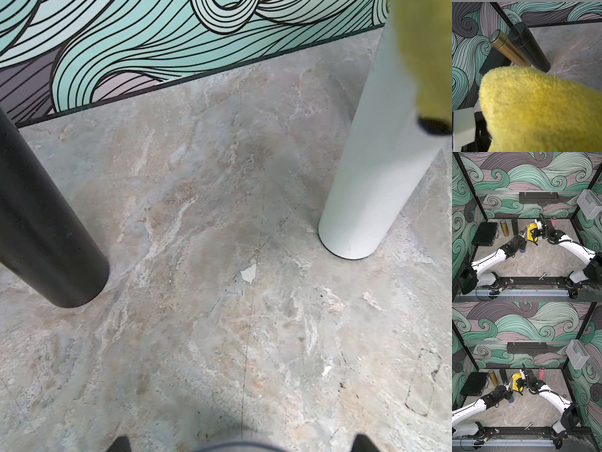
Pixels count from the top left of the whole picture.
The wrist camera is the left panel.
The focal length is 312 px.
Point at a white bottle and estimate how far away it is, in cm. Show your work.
Pixel: (375, 181)
Edge pixels: (349, 135), (431, 162)
Size in pixels = sqrt((431 - 349)^2 + (162 - 135)^2) = 86 px
True size ≈ 6.0 cm
Depth = focal length * true size / size in pixels = 312 * 6.0 / 86 = 21.8 cm
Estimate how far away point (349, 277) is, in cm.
31.7
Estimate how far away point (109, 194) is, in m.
0.36
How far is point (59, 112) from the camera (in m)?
0.46
